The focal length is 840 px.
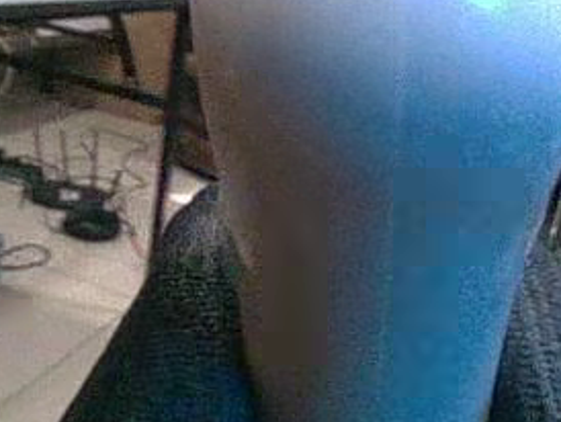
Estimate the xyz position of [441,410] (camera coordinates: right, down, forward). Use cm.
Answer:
(1.1, 1.4, 5.9)

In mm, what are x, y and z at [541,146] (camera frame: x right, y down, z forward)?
(18, -4, 57)

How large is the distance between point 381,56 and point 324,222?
0.037ft

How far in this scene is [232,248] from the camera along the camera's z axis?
0.060 metres

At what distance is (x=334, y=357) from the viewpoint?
0.057 metres

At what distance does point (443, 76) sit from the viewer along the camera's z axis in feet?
0.177

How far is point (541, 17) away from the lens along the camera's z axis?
5.6 centimetres

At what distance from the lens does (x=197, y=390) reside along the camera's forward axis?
0.208ft

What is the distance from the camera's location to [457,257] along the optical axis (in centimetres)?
5.6

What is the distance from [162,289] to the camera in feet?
0.232

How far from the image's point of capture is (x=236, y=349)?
6.7 centimetres

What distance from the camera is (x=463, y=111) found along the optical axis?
0.178 ft

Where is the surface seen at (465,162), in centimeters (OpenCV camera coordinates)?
(1.2, -0.3, 5.5)

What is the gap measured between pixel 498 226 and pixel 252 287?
1.7cm
